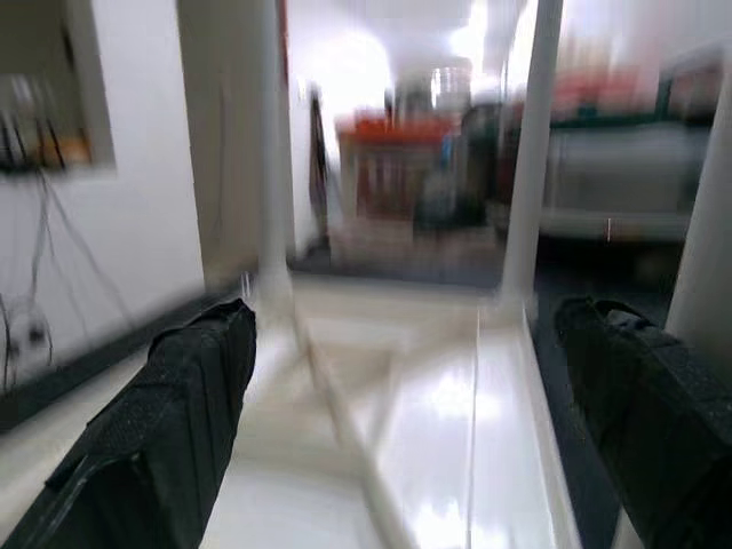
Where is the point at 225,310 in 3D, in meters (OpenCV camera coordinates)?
(-0.030, 0.009, 0.099)

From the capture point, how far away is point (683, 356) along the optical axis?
7.4 cm

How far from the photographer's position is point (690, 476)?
0.06 m

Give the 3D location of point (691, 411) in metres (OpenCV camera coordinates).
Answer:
(0.046, 0.020, 0.064)

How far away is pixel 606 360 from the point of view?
82 mm

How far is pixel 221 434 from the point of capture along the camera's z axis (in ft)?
0.26

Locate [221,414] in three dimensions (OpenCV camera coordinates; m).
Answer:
(-0.025, 0.025, 0.081)

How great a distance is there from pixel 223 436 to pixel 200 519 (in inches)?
0.52

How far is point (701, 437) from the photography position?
6.3 centimetres

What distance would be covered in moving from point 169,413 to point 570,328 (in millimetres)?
76

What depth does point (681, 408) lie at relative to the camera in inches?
2.60

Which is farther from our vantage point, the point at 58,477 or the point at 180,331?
the point at 180,331

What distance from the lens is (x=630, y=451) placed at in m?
0.08

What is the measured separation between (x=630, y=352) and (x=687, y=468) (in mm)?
19

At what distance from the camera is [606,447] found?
8.2 centimetres

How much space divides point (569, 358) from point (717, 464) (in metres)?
0.03

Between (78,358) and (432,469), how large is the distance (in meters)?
0.41

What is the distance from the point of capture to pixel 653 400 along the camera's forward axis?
0.232ft
